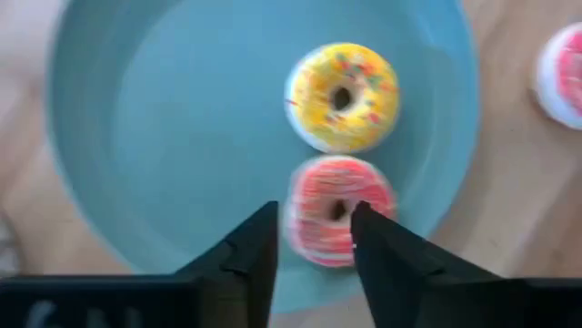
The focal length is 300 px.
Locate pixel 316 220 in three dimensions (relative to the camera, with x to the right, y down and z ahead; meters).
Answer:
(0.010, 0.023, 0.125)

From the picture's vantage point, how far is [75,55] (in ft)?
0.435

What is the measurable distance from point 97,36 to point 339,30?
113mm

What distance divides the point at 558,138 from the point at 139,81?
0.207m

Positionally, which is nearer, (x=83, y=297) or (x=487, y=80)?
(x=83, y=297)

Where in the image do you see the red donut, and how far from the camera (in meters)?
(338,210), 0.127 meters

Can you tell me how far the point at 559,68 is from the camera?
0.127 metres

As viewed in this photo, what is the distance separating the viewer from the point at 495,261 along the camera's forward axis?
144 millimetres

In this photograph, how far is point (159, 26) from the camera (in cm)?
14.2

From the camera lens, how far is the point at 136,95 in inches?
5.61

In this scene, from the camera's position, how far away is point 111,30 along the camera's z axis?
0.137 m

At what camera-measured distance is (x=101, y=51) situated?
5.40 inches

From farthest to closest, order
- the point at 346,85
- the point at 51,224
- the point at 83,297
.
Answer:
1. the point at 51,224
2. the point at 346,85
3. the point at 83,297

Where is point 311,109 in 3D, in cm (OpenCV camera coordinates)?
(0.8, -2.4, 12.3)

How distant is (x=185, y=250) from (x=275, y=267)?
6.7cm

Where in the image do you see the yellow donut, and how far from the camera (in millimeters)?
(343, 96), 128 millimeters

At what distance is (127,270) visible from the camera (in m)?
0.146

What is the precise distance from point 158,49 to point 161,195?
0.071 metres

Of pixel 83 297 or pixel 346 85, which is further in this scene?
pixel 346 85
